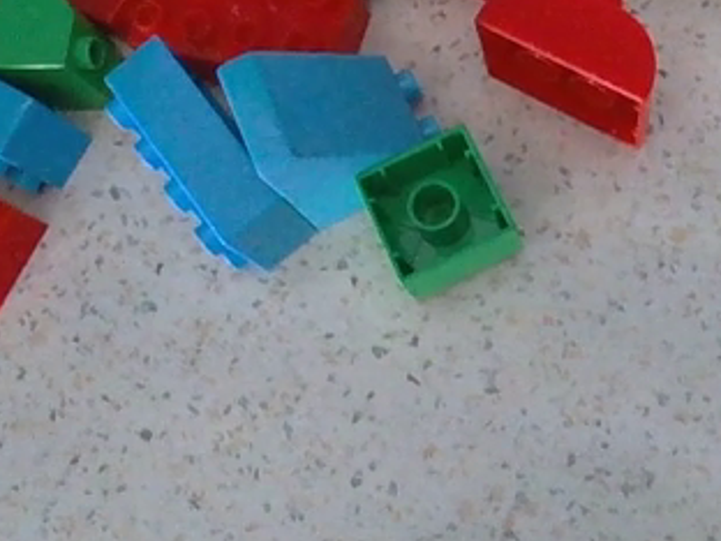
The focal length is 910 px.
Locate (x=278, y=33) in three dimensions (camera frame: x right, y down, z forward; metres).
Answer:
(-0.023, -0.066, 0.252)

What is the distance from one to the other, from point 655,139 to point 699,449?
0.081 metres

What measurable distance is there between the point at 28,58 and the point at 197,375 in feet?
0.334

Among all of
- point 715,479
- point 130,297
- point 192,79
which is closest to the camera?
point 715,479

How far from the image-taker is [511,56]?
234 mm

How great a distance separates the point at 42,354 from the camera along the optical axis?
0.270 m

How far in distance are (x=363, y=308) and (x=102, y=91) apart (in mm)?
104

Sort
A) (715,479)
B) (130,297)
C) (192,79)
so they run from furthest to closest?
(130,297) → (192,79) → (715,479)

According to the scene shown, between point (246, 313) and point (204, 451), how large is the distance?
40mm

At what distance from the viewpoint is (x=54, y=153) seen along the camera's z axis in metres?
0.271

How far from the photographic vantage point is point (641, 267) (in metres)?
0.232

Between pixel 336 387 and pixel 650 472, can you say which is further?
pixel 336 387

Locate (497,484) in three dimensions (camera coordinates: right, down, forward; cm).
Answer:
(3.5, 5.4, 22.8)

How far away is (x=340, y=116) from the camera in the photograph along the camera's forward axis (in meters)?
0.227

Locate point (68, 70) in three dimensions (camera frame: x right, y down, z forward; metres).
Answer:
(-0.083, -0.057, 0.257)

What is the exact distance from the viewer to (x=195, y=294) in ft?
0.860

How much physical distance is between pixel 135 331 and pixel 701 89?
171 mm

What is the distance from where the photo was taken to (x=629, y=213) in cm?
23.6

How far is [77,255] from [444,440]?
4.92 inches

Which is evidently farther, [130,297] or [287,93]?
[130,297]

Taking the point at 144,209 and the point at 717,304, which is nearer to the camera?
the point at 717,304

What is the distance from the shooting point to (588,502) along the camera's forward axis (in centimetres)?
22.2

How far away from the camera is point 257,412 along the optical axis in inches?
9.80
